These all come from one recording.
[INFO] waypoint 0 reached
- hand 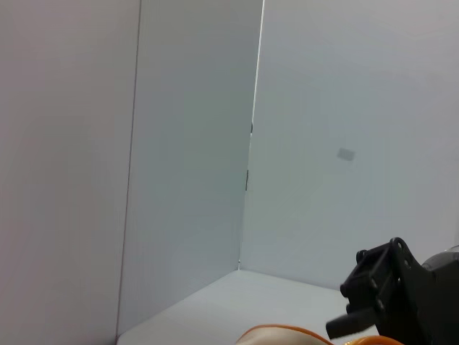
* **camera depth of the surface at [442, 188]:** 807 millimetres
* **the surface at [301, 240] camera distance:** 904 millimetres
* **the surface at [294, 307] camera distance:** 758 millimetres
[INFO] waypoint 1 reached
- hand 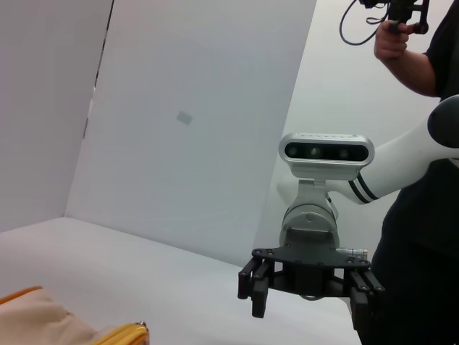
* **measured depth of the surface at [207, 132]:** 911 millimetres
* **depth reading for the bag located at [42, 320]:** 431 millimetres
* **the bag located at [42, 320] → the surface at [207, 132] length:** 548 millimetres
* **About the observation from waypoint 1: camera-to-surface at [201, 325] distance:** 586 millimetres
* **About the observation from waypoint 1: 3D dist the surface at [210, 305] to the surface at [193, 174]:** 325 millimetres
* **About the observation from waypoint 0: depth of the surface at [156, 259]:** 647 millimetres
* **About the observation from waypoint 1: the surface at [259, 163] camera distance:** 904 millimetres
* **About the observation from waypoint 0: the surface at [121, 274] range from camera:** 573 millimetres
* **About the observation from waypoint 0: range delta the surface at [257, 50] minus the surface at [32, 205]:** 499 millimetres
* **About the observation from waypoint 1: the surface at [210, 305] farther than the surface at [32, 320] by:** 235 millimetres
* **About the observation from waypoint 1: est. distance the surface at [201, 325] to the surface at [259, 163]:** 400 millimetres
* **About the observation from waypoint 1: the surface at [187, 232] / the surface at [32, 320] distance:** 504 millimetres
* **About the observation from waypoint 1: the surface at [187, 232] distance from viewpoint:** 921 millimetres
